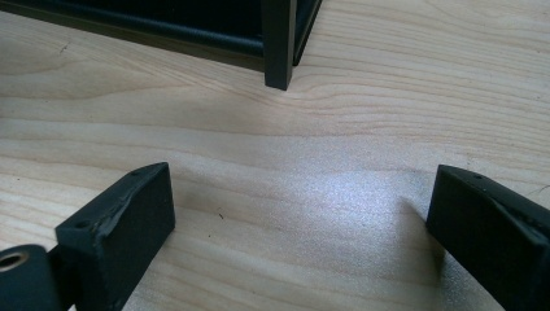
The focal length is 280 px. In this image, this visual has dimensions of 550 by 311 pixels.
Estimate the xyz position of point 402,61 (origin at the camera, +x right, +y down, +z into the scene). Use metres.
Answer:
(0.072, -0.052, 0.157)

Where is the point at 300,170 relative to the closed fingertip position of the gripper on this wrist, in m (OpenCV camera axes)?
(0.003, 0.000, 0.017)

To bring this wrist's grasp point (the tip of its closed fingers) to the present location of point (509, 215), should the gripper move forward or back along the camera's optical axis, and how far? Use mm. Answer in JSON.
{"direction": "back", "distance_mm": 48}

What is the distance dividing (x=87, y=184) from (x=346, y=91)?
0.436ft

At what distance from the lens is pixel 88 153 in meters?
0.133

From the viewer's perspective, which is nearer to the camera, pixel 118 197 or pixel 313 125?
pixel 118 197

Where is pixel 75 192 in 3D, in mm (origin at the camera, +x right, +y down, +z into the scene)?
(-89, 17, 125)

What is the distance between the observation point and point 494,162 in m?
0.130

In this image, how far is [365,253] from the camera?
0.376 ft

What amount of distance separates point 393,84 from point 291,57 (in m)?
0.060

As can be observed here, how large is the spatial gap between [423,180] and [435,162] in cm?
1.2

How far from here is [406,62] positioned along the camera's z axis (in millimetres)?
157

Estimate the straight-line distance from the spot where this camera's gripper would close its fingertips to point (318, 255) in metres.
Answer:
0.036

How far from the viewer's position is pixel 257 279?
11.1 centimetres

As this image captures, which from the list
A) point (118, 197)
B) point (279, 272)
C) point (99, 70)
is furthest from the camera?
point (99, 70)

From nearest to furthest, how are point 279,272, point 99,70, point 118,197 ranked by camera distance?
point 118,197, point 279,272, point 99,70

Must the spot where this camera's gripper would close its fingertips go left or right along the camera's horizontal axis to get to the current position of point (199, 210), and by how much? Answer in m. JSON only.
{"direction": "left", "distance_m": 0.041}

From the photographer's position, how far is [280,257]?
0.114m

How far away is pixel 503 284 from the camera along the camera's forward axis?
66 mm

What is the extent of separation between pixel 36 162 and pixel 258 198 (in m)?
0.106

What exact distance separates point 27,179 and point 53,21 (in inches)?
4.05

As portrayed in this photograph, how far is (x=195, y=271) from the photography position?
0.112 m

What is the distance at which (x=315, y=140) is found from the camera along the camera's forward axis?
135 millimetres

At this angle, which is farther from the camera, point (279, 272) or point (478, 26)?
point (478, 26)

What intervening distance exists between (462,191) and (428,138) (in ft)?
0.210

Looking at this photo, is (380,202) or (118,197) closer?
(118,197)

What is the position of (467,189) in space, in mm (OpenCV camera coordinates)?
(53, 9, 76)
